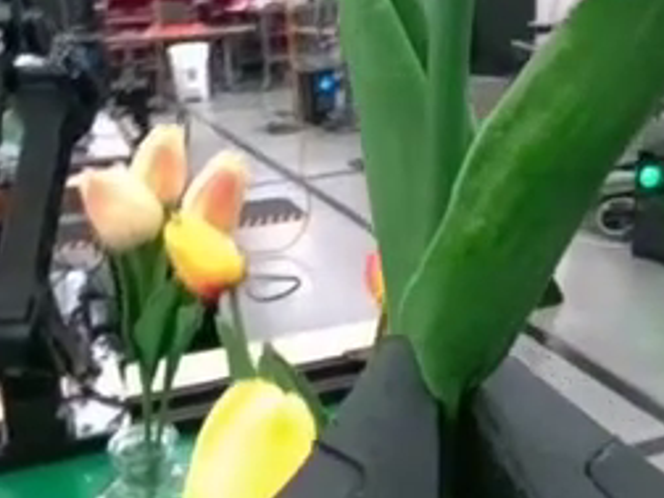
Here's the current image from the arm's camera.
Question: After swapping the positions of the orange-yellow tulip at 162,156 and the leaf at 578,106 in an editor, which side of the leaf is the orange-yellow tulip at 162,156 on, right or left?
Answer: Right.

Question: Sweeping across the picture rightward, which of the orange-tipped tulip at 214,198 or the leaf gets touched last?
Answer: The leaf.

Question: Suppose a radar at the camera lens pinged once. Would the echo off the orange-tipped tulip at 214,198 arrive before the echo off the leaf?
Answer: No.

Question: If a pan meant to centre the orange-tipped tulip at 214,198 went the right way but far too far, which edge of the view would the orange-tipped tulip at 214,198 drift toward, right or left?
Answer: Right.

